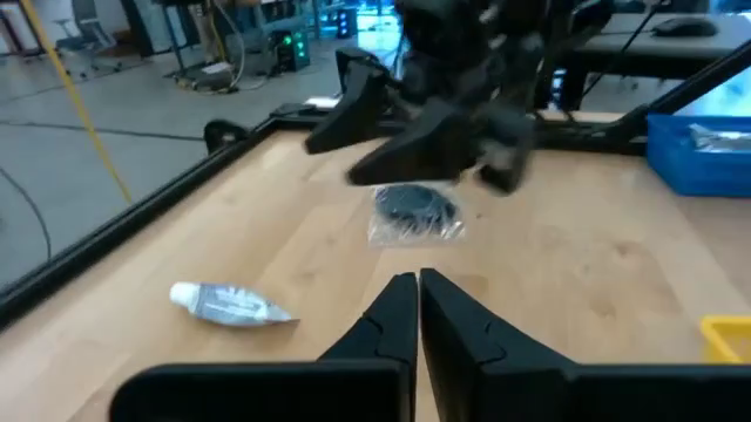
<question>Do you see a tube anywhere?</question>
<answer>Yes</answer>
